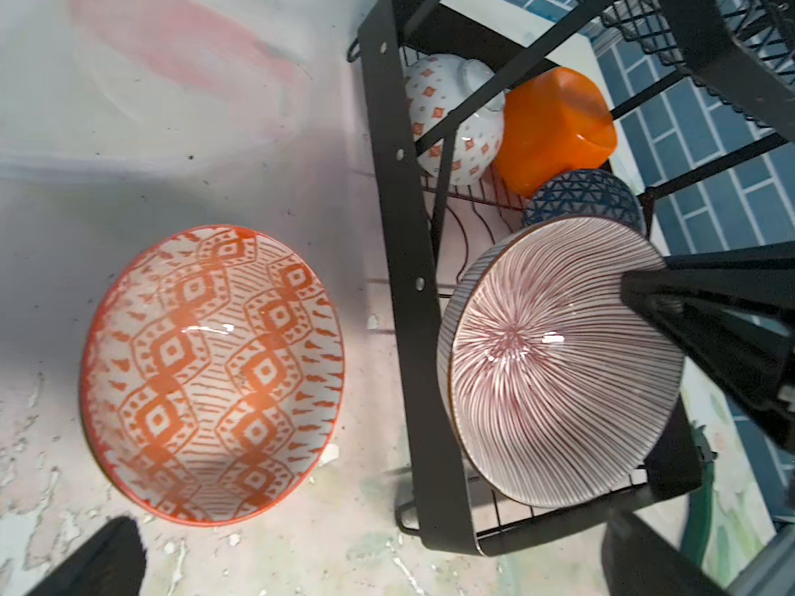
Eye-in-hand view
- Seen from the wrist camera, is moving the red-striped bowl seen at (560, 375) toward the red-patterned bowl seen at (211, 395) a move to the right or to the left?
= left
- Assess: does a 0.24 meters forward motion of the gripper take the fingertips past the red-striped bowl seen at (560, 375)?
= Yep
